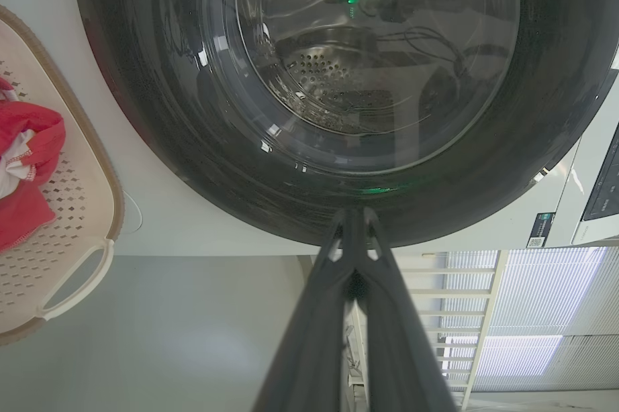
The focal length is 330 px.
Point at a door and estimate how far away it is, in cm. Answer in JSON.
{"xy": [125, 97], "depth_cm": 34.2}
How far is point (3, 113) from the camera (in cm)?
31.6
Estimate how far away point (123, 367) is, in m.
0.621
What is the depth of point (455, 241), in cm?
49.1
